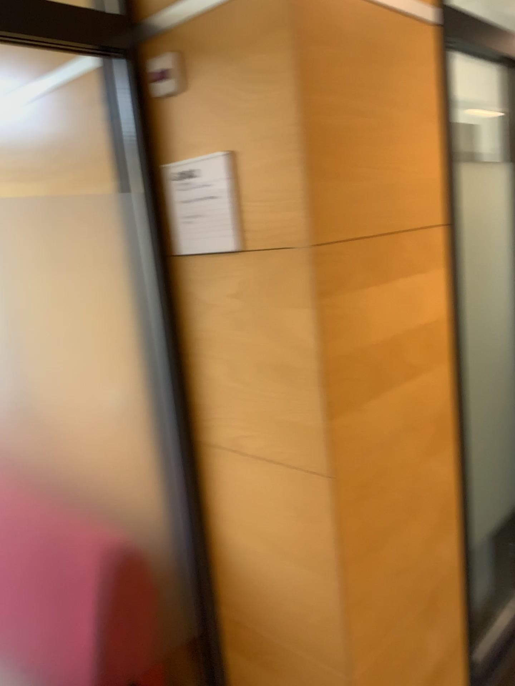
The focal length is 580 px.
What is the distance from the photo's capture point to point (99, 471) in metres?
1.40

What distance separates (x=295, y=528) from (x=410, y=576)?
1.41ft

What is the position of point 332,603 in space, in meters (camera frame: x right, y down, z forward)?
(0.17, 0.61, 1.31)

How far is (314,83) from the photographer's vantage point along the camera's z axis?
114 cm

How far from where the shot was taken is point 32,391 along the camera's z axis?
1.25m

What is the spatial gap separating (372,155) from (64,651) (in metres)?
1.41

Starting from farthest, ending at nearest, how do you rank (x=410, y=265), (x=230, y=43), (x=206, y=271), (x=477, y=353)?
(x=477, y=353) → (x=410, y=265) → (x=206, y=271) → (x=230, y=43)

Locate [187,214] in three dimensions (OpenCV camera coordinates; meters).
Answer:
(-0.16, -0.29, 1.37)

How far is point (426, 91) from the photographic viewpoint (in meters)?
1.48

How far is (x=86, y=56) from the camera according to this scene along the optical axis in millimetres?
1451

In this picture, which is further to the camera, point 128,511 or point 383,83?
point 128,511

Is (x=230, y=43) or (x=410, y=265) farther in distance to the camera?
(x=410, y=265)

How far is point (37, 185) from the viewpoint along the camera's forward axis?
1.81 meters

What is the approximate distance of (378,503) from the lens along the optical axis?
55.7 inches

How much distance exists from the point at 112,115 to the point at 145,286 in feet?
1.43

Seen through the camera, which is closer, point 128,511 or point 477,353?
point 128,511

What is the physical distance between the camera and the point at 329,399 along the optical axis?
4.07 ft

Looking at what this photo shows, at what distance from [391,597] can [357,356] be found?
66cm

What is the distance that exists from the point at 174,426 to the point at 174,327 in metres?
0.27

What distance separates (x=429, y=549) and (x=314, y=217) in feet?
3.38

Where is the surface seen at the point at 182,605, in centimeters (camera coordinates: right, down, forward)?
(-21, 76, 162)

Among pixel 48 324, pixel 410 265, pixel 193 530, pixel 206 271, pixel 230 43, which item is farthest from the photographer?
pixel 193 530

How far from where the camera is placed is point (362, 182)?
4.23ft
